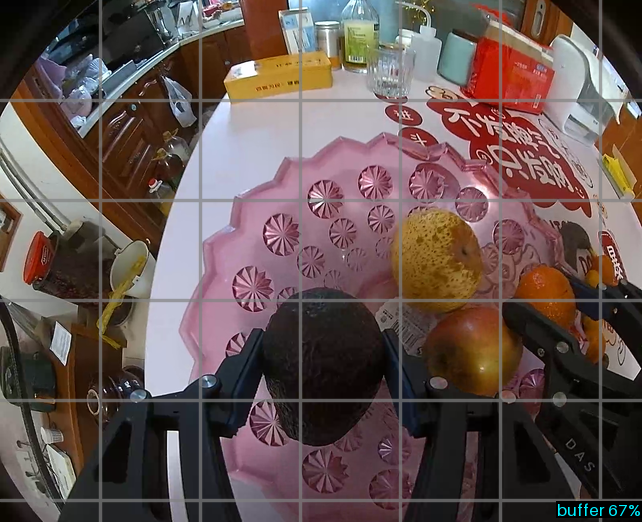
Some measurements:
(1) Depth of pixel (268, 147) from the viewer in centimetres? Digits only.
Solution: 27.5
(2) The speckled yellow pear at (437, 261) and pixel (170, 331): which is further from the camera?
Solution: pixel (170, 331)
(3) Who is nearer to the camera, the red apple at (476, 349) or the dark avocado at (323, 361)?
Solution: dark avocado
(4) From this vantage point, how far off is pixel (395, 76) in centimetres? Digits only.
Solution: 29.1
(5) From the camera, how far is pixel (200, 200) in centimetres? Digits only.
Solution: 24.8
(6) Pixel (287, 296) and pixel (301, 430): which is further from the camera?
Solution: pixel (287, 296)
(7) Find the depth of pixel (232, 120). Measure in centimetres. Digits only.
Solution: 31.4
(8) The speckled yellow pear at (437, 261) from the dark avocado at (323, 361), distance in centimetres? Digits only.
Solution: 9.2
